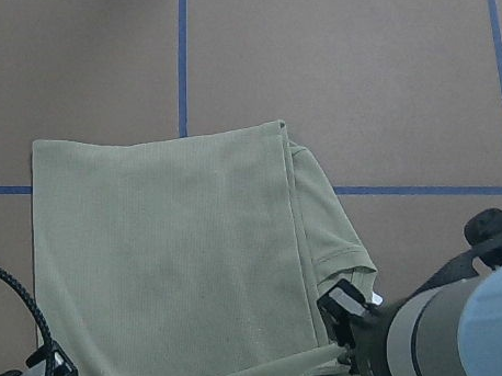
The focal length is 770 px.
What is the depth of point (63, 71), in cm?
95.3
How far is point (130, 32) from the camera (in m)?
0.979
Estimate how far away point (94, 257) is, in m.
0.859
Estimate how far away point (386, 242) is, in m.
0.880
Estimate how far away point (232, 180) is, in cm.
89.0
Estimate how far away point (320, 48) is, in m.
0.975
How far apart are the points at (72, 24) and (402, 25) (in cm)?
42.3
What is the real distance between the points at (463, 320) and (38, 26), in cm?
78.9
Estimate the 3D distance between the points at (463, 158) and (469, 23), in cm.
19.8
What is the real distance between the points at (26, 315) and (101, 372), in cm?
11.5
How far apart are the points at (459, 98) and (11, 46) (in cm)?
56.5
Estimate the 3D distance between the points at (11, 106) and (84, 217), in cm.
18.2
